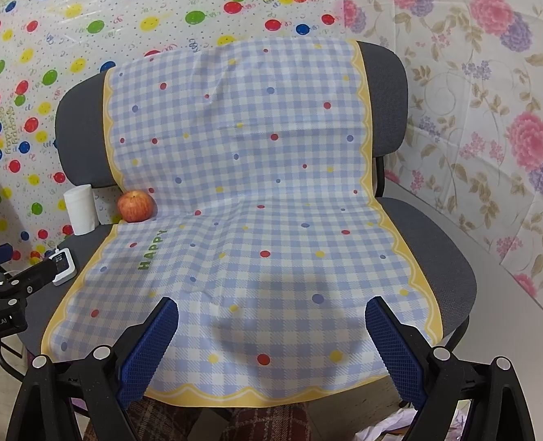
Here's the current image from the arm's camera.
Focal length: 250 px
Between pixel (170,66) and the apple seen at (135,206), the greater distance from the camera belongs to the apple seen at (135,206).
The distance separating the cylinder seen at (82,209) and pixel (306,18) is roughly 802 mm.
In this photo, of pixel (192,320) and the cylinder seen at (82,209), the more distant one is the cylinder seen at (82,209).
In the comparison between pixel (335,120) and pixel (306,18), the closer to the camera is pixel (335,120).
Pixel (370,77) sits 441 mm from the camera.
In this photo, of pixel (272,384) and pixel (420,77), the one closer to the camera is pixel (272,384).
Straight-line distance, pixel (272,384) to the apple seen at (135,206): 430 mm.
